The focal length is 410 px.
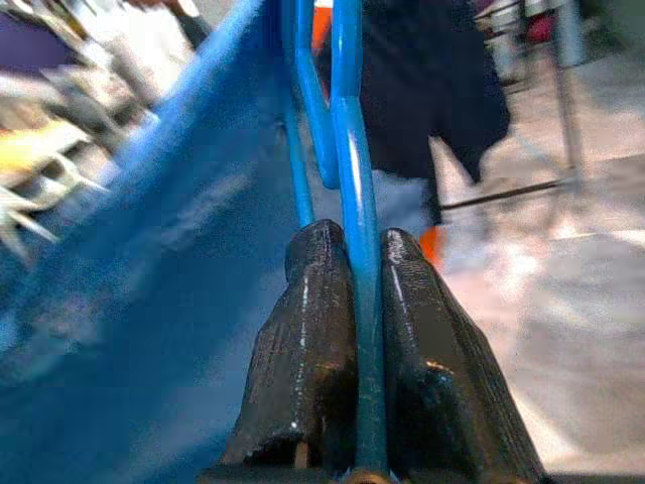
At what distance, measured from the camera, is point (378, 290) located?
0.074m

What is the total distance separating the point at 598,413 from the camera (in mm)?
737

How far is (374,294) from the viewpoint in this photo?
7.4cm

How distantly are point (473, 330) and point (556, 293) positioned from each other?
97.8cm

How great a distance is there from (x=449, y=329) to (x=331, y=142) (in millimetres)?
57

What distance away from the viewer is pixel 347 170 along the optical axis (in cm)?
8.9

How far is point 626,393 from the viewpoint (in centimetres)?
74.2

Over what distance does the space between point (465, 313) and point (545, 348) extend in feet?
2.974

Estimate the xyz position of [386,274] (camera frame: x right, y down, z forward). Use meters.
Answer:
(0.012, 0.007, 0.075)

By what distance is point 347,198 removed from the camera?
87mm

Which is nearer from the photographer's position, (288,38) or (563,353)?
(288,38)

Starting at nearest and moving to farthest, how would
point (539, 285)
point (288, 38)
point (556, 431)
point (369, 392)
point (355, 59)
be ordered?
1. point (369, 392)
2. point (355, 59)
3. point (288, 38)
4. point (556, 431)
5. point (539, 285)

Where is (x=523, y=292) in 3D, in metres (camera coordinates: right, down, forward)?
(0.464, 0.124, 0.937)

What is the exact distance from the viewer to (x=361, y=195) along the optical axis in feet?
0.283

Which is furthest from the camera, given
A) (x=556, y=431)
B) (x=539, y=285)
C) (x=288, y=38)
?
(x=539, y=285)

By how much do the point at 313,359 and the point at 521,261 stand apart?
3.489 ft

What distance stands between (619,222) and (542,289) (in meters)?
0.260

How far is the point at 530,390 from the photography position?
2.616 feet

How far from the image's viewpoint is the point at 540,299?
90.6 centimetres

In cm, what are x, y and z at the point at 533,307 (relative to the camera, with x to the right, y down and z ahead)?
(46.9, 15.1, 90.2)

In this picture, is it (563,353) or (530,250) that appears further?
(530,250)

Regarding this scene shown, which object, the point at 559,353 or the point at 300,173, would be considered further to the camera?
the point at 559,353
